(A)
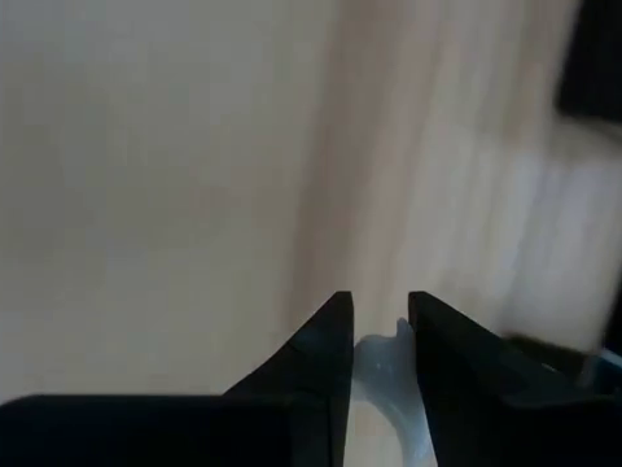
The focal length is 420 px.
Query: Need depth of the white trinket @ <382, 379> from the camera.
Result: 8.9 cm
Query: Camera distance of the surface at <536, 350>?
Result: 24.2 cm
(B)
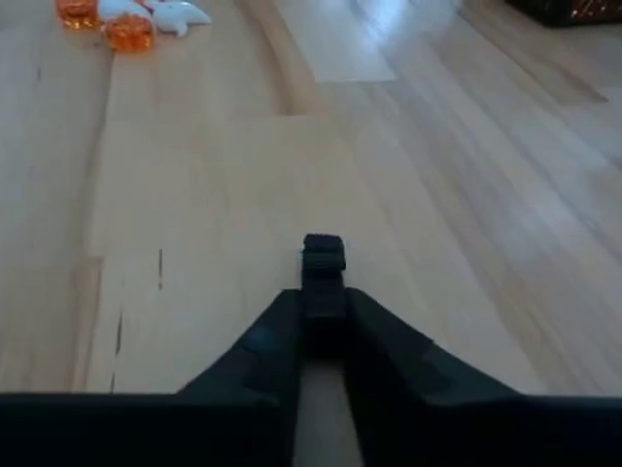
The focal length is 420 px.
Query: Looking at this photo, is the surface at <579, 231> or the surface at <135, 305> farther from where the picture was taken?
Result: the surface at <579, 231>
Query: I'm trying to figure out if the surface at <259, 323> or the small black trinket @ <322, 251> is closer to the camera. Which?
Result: the surface at <259, 323>
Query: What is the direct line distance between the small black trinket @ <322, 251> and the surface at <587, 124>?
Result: 14.6 cm
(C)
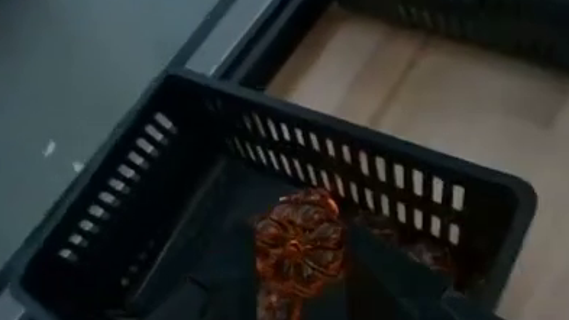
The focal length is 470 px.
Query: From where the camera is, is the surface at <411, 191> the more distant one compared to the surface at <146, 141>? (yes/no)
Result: no
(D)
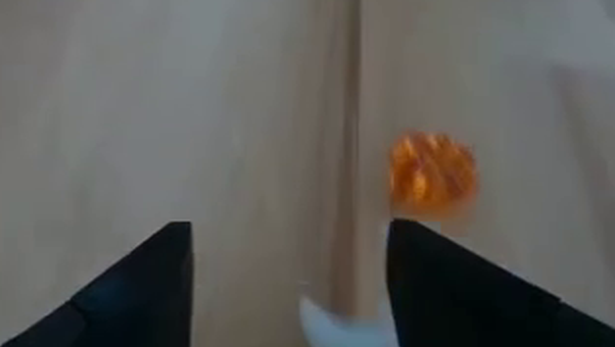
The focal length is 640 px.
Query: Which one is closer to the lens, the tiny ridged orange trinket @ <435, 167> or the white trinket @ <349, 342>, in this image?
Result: the white trinket
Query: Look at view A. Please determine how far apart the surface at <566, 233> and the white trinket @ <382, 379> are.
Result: 22.1 cm
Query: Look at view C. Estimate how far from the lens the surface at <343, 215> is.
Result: 20.2 cm
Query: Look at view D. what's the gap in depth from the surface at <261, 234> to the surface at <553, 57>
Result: 6.3 cm
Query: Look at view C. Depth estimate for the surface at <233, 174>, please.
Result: 23.0 cm
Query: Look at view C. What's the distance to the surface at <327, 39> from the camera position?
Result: 25.7 cm
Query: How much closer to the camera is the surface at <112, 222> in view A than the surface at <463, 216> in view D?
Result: 4.6 cm
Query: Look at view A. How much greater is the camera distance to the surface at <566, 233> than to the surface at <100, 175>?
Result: 12.5 cm
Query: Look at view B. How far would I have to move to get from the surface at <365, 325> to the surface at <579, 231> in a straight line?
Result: 9.6 cm
